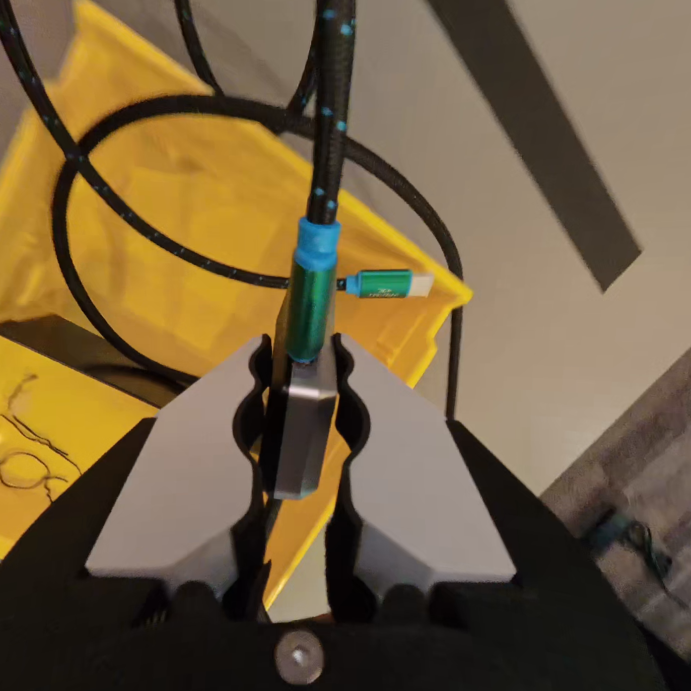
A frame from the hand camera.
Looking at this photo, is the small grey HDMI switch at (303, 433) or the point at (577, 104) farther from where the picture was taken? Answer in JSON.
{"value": "point at (577, 104)"}
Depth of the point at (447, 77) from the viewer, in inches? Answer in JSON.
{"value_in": 12.1}
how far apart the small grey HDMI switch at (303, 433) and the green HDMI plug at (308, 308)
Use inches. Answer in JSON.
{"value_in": 1.3}
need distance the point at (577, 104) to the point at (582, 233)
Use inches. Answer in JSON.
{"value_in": 3.7}
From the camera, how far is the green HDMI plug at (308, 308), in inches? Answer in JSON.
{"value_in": 3.9}
